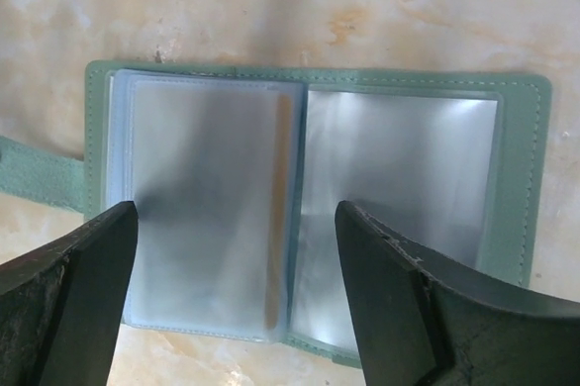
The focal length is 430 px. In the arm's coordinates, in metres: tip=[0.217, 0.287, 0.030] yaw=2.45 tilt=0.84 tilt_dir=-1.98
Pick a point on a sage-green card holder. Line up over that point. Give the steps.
Sage-green card holder: pixel (531, 157)
Going straight down, the gripper lands at: (239, 208)
Offset right in the picture ≈ 0.094 m
Offset up in the picture ≈ 0.020 m
Picture right, in the arm's axes = (cos(yaw), sin(yaw)) = (cos(2.45), sin(2.45)) = (-0.770, 0.638)
Picture up, in the arm's axes = (-sin(yaw), cos(yaw)) = (-0.638, -0.770)
Move = offset right × picture right + offset up × picture up = 0.094 × (-0.770, 0.638) + 0.020 × (-0.638, -0.770) = (-0.085, 0.045) m
Goal = tip + move = (0.217, 0.287) + (-0.085, 0.045) = (0.132, 0.332) m
Length of the move = √((-0.085)² + 0.045²) = 0.096 m
Lined up before moving (within 0.02 m)? 0.096 ≥ 0.02, so no
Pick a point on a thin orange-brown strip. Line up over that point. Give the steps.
Thin orange-brown strip: pixel (279, 208)
Going straight down, the gripper lands at: (239, 208)
Offset right in the picture ≈ 0.014 m
Offset up in the picture ≈ 0.000 m
Picture right, in the arm's axes = (cos(yaw), sin(yaw)) = (cos(2.45), sin(2.45)) = (-0.770, 0.638)
Picture up, in the arm's axes = (-sin(yaw), cos(yaw)) = (-0.638, -0.770)
Move = offset right × picture right + offset up × picture up = 0.014 × (-0.770, 0.638) + 0.000 × (-0.638, -0.770) = (-0.011, 0.009) m
Goal = tip + move = (0.217, 0.287) + (-0.011, 0.009) = (0.206, 0.296) m
Length of the move = √((-0.011)² + 0.009²) = 0.014 m
Lined up before moving (within 0.02 m)? 0.014 < 0.02, so yes
